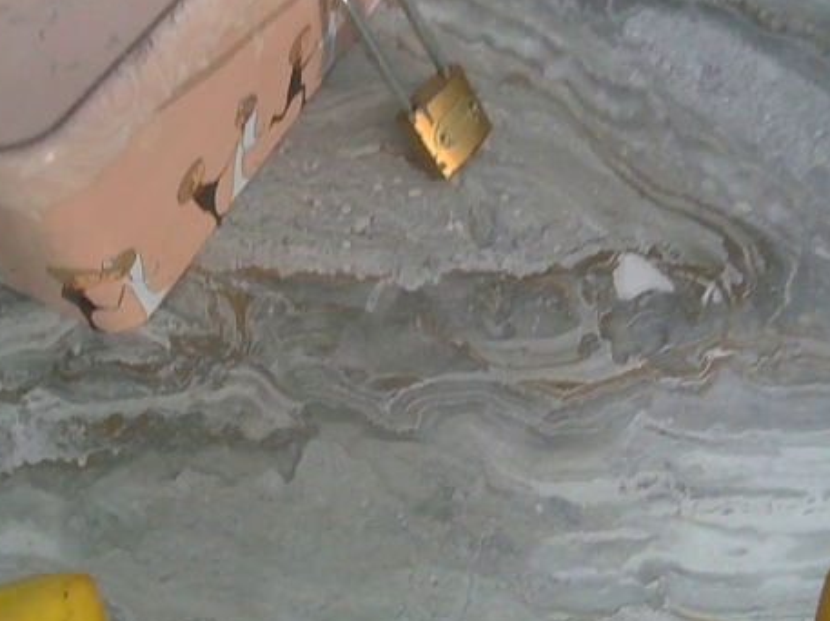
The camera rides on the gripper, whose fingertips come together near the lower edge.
What tool-frame translation puts the tip on the small brass padlock seen at [444, 118]? Answer in a sentence.
Move the gripper 0 centimeters left, 4 centimeters up and 17 centimeters forward.
